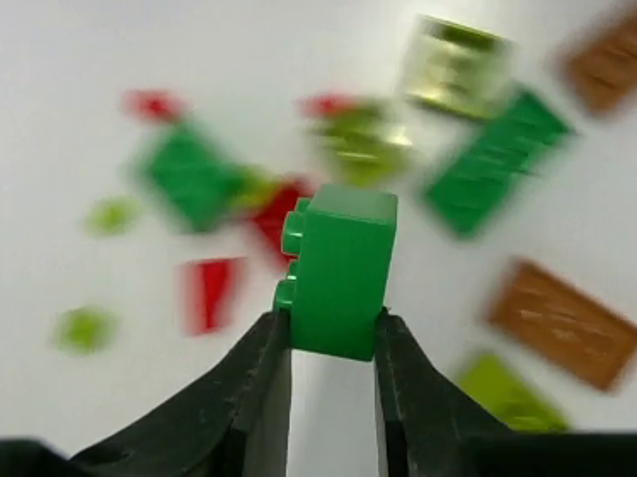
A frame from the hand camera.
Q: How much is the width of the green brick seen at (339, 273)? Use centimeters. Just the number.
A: 2.1
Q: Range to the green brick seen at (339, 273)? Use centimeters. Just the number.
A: 14.3
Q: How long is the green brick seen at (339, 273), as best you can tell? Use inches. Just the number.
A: 1.5
